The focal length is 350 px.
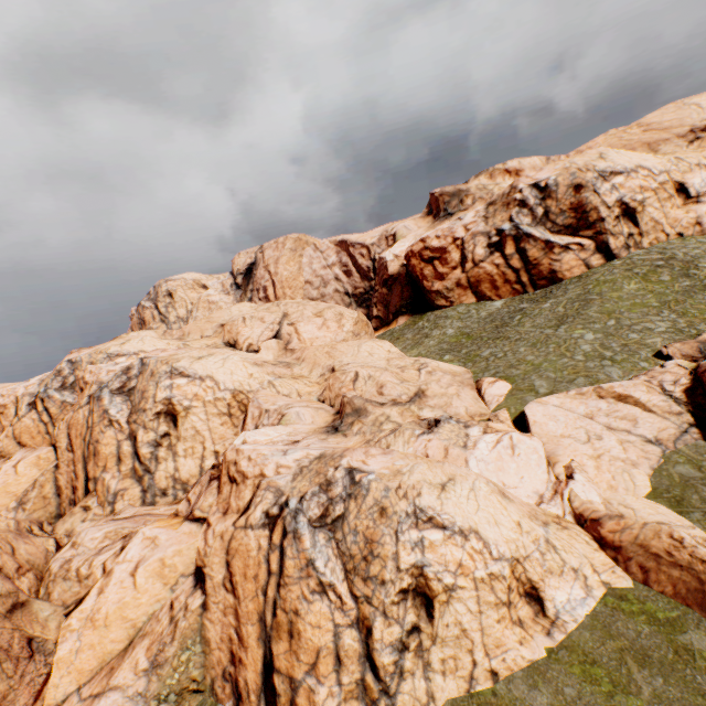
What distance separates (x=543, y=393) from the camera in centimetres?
2583

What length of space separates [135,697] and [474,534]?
1551 cm

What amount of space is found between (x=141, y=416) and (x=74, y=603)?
14.6m

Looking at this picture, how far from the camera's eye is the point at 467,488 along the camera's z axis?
15164 mm

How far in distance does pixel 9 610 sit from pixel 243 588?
11648 mm

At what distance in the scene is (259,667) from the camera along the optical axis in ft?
45.3

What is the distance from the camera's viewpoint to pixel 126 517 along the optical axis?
26.4 meters

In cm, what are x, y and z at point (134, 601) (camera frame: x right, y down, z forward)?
(-1114, 1265, 1795)

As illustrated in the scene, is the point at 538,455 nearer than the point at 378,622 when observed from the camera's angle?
No

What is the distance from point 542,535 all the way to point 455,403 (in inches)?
518

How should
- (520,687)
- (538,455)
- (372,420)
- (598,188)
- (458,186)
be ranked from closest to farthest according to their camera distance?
(520,687)
(538,455)
(372,420)
(598,188)
(458,186)

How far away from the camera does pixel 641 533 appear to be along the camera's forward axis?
46.9 feet

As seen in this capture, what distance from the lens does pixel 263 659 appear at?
13766 millimetres

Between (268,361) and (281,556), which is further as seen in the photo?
(268,361)

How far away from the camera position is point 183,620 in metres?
15.8

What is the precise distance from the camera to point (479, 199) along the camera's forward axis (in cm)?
6106

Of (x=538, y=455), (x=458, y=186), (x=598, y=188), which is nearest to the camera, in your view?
(x=538, y=455)

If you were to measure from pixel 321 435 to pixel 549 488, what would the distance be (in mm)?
14050

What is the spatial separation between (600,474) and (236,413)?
88.9 feet

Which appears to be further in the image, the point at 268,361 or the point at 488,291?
the point at 488,291

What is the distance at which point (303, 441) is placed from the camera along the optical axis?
77.7 feet

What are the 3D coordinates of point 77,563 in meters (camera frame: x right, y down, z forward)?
(-15.79, 12.06, 20.25)

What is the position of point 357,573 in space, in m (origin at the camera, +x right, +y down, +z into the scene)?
(0.19, 8.32, 13.34)
